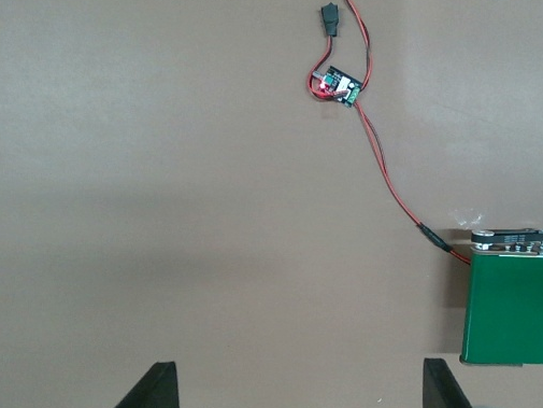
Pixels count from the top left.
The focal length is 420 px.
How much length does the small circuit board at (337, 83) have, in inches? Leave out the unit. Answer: 2.0
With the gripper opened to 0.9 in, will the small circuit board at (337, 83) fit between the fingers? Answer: No
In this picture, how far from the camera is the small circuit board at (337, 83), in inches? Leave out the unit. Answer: 21.4
